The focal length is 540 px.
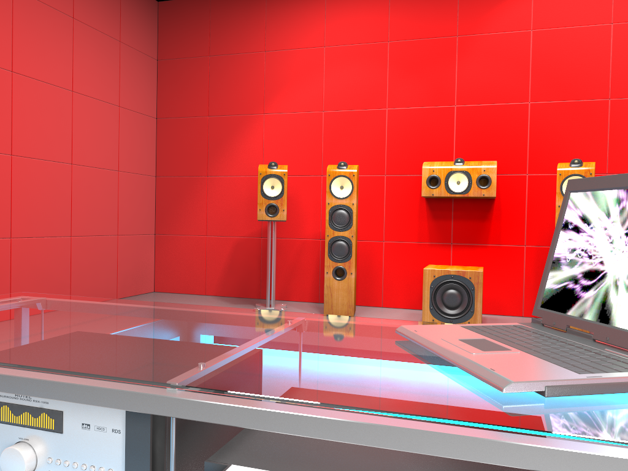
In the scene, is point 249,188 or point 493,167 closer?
point 493,167

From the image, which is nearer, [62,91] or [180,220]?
[62,91]

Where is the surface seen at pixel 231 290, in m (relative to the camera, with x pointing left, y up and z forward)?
(0.68, -0.45, 4.50)

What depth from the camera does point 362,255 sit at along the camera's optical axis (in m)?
4.16

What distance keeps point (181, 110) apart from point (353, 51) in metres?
1.54

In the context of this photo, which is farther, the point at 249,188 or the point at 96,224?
the point at 249,188

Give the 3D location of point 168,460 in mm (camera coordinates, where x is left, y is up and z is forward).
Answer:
(197, -304, 735)

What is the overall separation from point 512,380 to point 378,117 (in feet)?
12.0

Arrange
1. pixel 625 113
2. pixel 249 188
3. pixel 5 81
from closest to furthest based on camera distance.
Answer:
pixel 5 81 → pixel 625 113 → pixel 249 188

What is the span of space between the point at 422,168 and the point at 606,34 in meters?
1.48

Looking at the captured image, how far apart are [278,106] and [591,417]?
4.02 metres

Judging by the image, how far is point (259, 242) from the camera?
4418 millimetres

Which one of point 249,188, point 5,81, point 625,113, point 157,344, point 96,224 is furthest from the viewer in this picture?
point 249,188

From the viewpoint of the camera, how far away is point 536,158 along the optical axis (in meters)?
3.78

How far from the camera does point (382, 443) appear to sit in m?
0.57

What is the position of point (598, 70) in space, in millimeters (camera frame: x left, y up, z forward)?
(-1914, 1106, 3653)

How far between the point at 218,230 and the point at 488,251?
215cm

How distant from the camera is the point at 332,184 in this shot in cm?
365

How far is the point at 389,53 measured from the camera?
4.07 metres

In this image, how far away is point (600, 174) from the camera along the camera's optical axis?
144 inches

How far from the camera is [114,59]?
4.15 m

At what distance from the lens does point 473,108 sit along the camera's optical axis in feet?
12.8

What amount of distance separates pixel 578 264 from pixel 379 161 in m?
3.24
